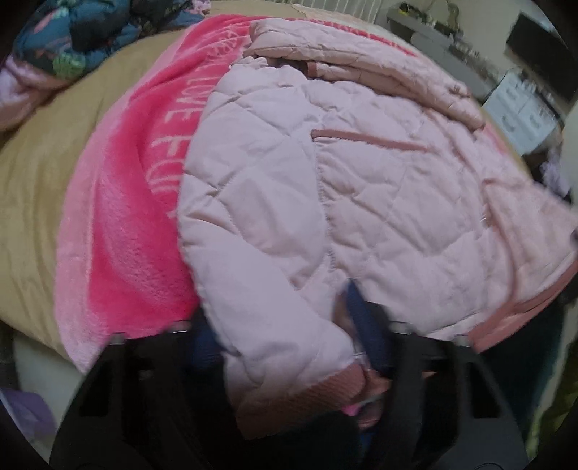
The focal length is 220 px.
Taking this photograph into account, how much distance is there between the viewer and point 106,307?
94 millimetres

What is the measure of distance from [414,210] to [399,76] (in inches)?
9.43

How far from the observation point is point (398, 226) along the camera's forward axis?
133mm

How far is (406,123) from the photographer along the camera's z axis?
0.209 meters

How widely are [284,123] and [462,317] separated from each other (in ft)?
0.671

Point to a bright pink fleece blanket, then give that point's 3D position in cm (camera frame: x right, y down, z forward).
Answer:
[133, 224], at (-9.2, -0.3, 10.9)

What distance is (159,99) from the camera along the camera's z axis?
18.9 centimetres

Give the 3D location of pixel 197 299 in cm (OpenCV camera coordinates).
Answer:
(-4.8, 3.6, 10.6)

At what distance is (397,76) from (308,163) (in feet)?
0.814

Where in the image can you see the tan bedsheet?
(32,173)

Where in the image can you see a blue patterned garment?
(83, 32)

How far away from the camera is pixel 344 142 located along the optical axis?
0.516 feet

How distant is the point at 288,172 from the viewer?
130mm

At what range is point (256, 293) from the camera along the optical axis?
0.087 m

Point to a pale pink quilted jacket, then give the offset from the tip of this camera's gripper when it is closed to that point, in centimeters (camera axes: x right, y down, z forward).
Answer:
(325, 173), offset (2.4, -7.2, 1.0)

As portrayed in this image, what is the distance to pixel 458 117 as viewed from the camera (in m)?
0.270

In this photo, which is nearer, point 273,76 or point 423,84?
point 273,76

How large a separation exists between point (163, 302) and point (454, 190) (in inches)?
9.35

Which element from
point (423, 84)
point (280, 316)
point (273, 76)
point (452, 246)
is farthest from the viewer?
point (423, 84)

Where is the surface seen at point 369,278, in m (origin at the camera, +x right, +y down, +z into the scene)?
(0.047, 0.028, 0.120)

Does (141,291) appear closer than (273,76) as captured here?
Yes
